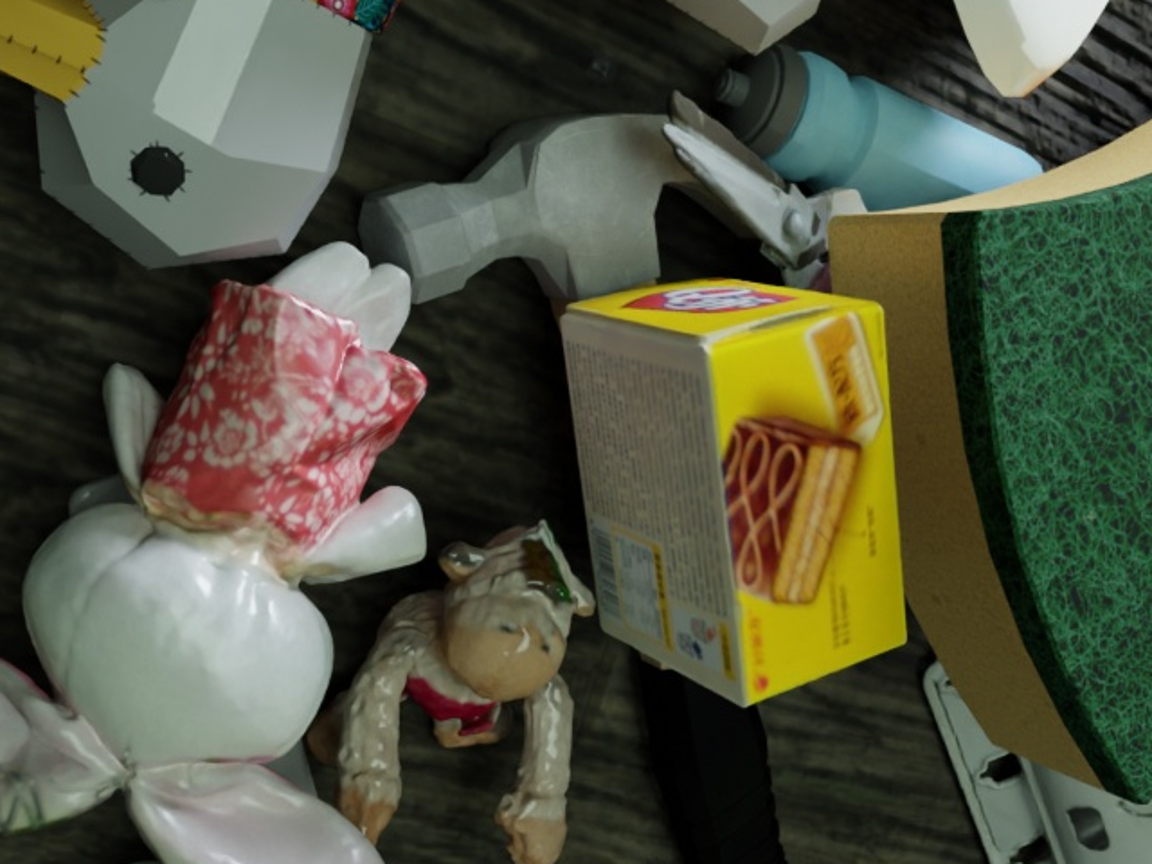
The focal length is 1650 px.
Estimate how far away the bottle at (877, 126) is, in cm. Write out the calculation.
Endpoints: (723, 72), (991, 189)
Real size ≈ 9.8 cm
Apparent size = √((991 - 723)² + (189 - 72)²) = 292 px
Depth = focal length · real size / apparent size = 1650 · 9.8 / 292 = 55.4 cm
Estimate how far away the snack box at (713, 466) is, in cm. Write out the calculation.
Endpoints: (732, 279), (735, 704)
Real size ≈ 12.4 cm
Apparent size = √((735 - 732)² + (704 - 279)²) = 425 px
Depth = focal length · real size / apparent size = 1650 · 12.4 / 425 = 48.1 cm
